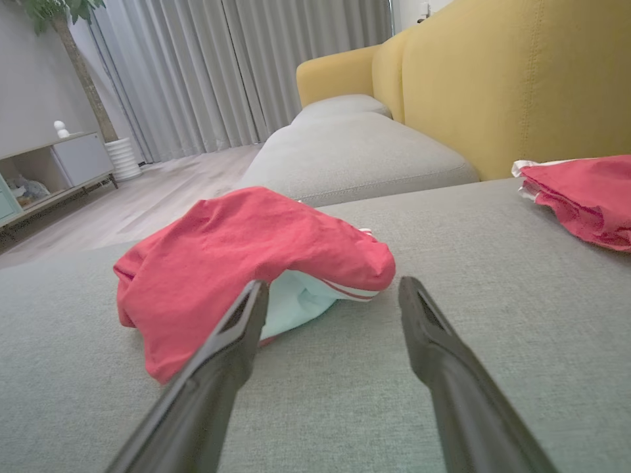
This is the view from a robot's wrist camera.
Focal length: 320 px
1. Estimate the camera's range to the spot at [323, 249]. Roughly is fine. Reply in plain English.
The depth is 208 mm.
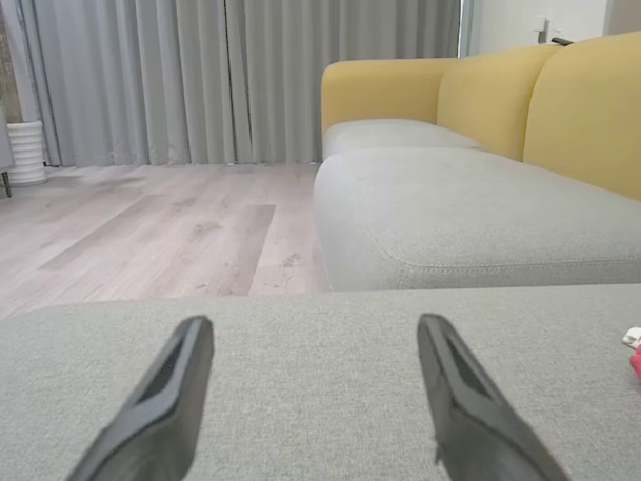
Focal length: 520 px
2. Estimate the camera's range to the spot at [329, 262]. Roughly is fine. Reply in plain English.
The depth is 1157 mm.
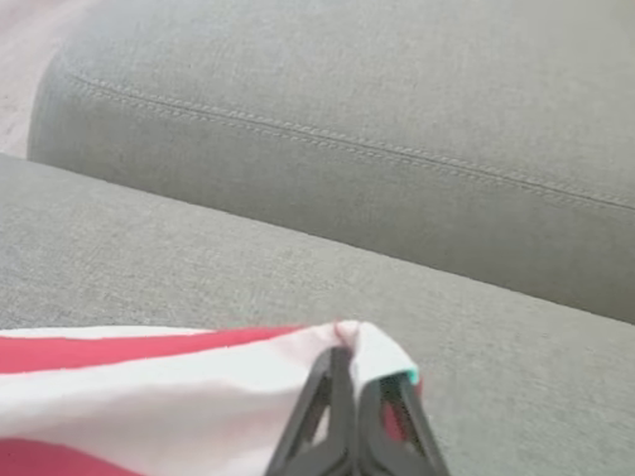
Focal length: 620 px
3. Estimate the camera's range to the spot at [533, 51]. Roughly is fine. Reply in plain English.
The depth is 524 mm.
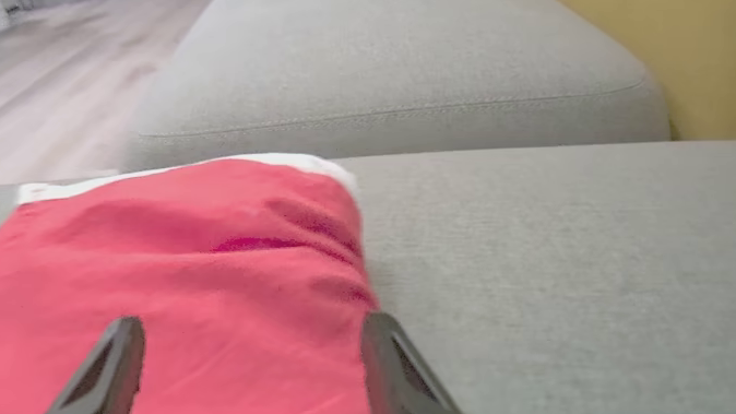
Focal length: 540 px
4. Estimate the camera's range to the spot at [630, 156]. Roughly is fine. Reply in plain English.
The depth is 366 mm.
